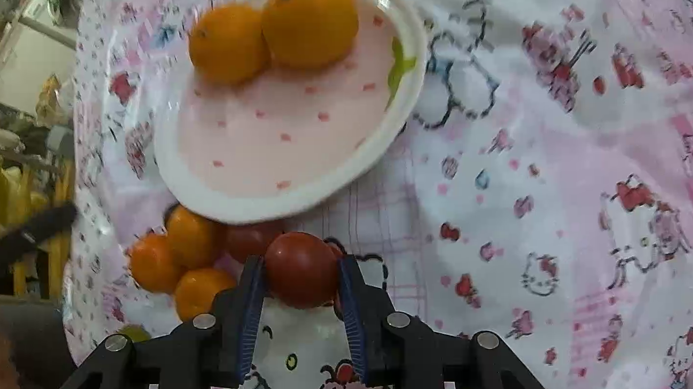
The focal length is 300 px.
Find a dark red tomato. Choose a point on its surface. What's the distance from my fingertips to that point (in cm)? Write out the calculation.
Where the fingertips would meet: at (304, 272), depth ≈ 12.9 cm
Dark red tomato: at (301, 263), depth ≈ 11.3 cm
Ahead = object depth − fingertip depth = 11.3 − 12.9 = -1.6 cm
Right of the fingertips ≈ -0.1 cm
Down from the fingertips ≈ -0.8 cm
Total distance = √(ahead² + right² + down²) = √((-1.6)² + (-0.1)² + (-0.8)²) = 1.8 cm
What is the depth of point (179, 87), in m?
0.23
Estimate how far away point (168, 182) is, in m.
0.18
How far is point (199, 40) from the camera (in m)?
0.18
